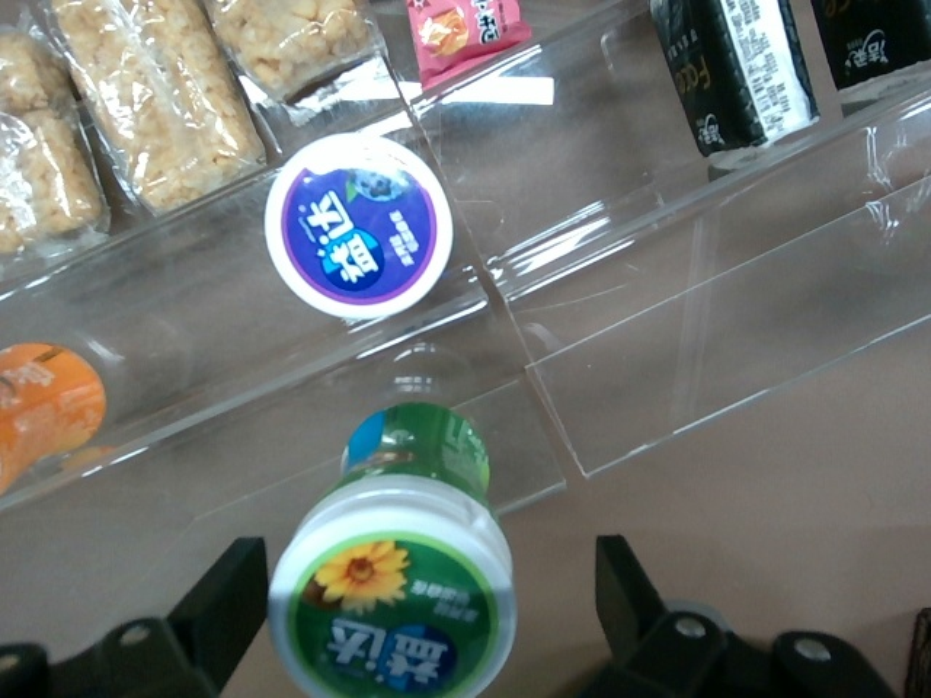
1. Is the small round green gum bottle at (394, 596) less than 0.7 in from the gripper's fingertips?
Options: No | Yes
No
